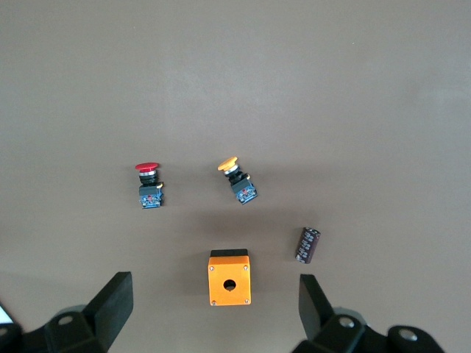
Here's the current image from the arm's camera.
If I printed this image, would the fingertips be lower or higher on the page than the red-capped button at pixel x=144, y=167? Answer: lower
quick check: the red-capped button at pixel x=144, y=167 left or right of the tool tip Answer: left
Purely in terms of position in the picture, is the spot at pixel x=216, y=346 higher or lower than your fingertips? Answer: lower
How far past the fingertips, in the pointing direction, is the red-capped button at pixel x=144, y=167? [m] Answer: 0.339
